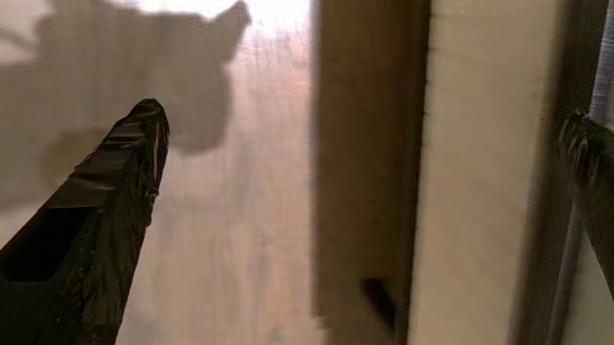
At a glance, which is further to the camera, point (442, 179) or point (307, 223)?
point (307, 223)

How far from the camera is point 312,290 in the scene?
51.5cm

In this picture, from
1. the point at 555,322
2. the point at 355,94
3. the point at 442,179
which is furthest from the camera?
the point at 355,94

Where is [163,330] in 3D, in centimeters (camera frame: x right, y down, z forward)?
(-13.1, 14.5, 49.3)

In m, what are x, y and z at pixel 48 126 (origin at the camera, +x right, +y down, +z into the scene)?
(-0.196, -0.035, 0.404)

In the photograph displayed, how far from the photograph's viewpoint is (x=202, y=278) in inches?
19.01

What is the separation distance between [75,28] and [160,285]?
0.23 m

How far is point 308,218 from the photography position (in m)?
0.48

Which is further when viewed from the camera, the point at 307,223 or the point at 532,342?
the point at 307,223

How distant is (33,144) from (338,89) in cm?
24.3

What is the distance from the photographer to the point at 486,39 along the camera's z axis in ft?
0.84

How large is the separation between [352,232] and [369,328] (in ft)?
0.38

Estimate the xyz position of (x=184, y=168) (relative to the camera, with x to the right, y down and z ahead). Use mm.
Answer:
(-101, -3, 441)

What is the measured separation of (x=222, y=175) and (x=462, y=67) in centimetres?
23.6

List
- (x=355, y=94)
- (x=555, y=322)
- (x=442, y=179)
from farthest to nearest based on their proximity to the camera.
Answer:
(x=355, y=94), (x=442, y=179), (x=555, y=322)

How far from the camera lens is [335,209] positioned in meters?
0.49

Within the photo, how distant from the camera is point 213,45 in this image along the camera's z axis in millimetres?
410

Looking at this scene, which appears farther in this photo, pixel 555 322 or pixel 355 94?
pixel 355 94

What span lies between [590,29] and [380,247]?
0.35m

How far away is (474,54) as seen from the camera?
26.9 cm

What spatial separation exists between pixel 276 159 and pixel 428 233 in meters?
0.16

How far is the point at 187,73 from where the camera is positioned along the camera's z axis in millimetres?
413

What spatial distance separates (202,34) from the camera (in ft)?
1.33
